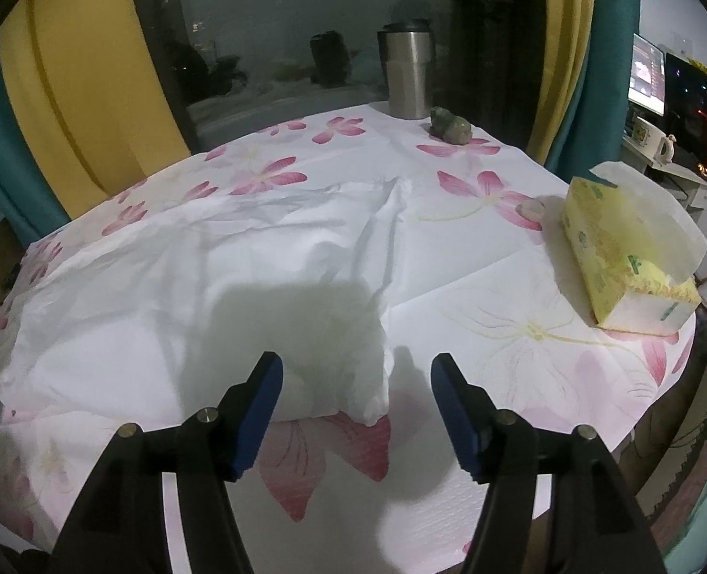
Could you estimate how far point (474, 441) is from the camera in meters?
0.068

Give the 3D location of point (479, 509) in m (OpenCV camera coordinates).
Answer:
(0.058, 0.103, 0.097)

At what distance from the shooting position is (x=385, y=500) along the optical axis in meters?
0.109

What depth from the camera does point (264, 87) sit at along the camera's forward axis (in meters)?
0.593

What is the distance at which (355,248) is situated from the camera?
0.214 metres

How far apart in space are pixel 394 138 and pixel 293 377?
32.7cm

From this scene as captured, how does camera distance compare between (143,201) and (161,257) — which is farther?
(143,201)

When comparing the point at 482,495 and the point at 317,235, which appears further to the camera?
the point at 317,235

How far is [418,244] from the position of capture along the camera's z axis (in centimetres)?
21.1

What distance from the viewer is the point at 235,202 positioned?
11.65 inches

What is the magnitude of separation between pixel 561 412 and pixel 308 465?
136 millimetres

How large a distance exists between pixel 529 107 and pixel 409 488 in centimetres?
86.2

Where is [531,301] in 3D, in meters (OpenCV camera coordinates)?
(0.115, 0.009, 0.164)

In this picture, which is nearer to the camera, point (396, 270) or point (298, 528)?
point (298, 528)

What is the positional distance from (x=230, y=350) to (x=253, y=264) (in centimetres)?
6.9

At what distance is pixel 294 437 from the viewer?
135 millimetres

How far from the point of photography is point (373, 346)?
0.447 ft
